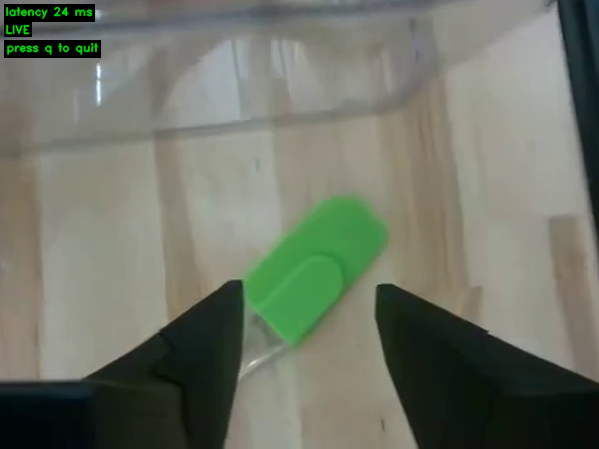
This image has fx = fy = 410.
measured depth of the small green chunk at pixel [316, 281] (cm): 16.5
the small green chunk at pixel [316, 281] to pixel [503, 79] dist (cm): 13.0
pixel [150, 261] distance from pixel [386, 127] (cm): 11.4
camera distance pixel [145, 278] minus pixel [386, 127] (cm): -2.7
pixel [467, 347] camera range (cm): 7.1
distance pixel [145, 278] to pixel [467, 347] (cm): 12.1
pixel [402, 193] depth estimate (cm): 17.9
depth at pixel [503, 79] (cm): 19.5
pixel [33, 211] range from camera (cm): 14.7
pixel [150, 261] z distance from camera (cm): 15.4
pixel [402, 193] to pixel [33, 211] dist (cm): 14.9
